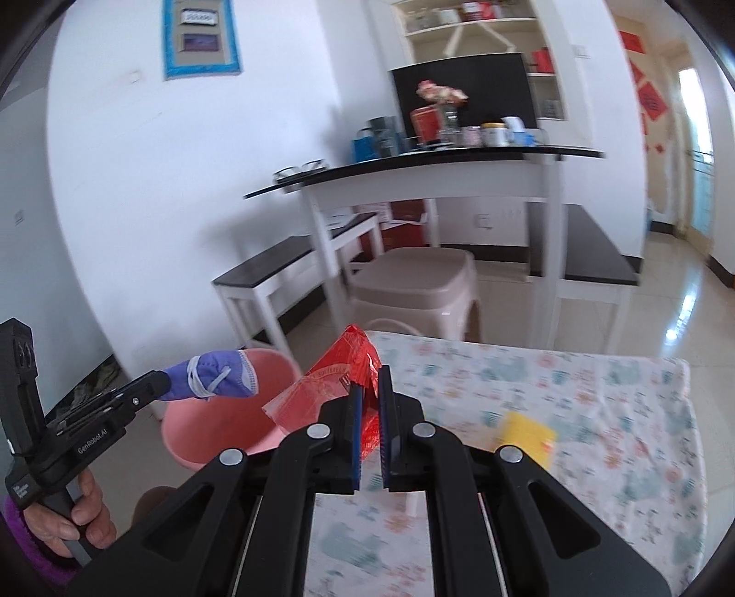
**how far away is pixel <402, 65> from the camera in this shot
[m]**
1.309 m

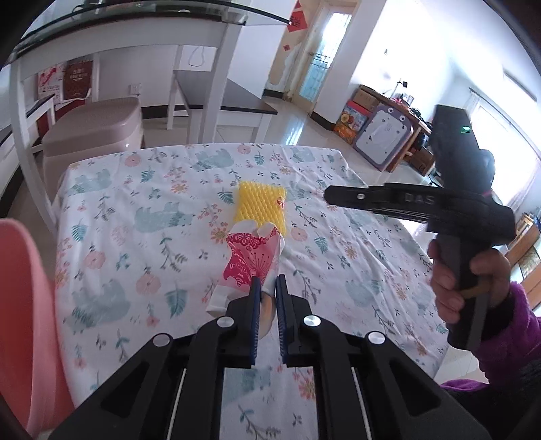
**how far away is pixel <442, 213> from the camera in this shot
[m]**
0.103 m

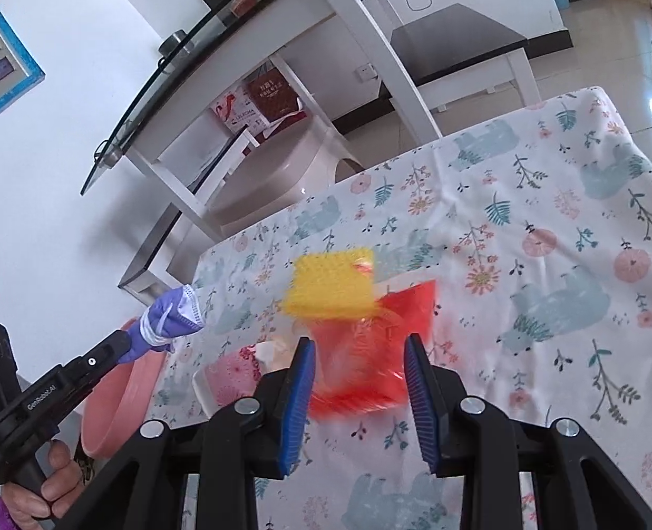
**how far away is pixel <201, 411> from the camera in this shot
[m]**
0.263 m

